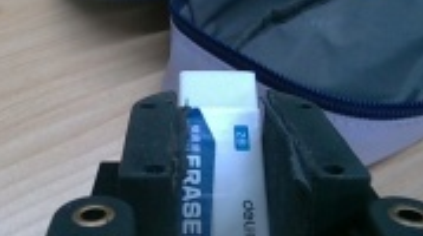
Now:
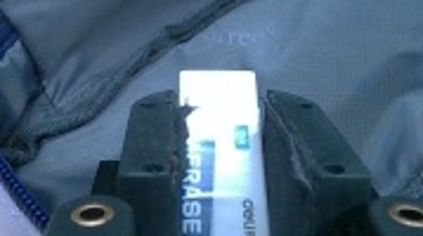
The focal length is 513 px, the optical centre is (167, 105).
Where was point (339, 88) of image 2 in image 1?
[387, 52]
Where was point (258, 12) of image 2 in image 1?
[330, 10]
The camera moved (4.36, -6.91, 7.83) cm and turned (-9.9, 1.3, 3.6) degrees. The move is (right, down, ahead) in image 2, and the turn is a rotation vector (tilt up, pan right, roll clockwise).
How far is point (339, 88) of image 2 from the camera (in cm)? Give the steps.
Same point in image 1: (387, 52)
Lens distortion: small
With the camera's turn undone = (387, 52) rotated by (9.9, -1.3, -3.6) degrees = (374, -53)
Shift in y = -53 - 88 = -141 px
Pixels from centre = -53 - 105 = -158 px
Depth = (focal length · move down - pixels from centre · move ahead) / shift = (513 · (-6.91) - (-158) · 7.83) / (-141) = (-3544.83 - (-1237.14)) / (-141) = -2307.69 / (-141) = 16.4 cm
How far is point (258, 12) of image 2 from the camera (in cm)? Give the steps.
Same point in image 1: (330, 10)
Lens distortion: small
With the camera's turn undone = (330, 10) rotated by (9.9, -1.3, -3.6) degrees = (316, -95)
Shift in y = -95 - 12 = -107 px
Pixels from centre = -95 - 105 = -200 px
Depth = (focal length · move down - pixels from centre · move ahead) / shift = (513 · (-6.91) - (-200) · 7.83) / (-107) = (-3544.83 - (-1566)) / (-107) = -1978.83 / (-107) = 18.5 cm
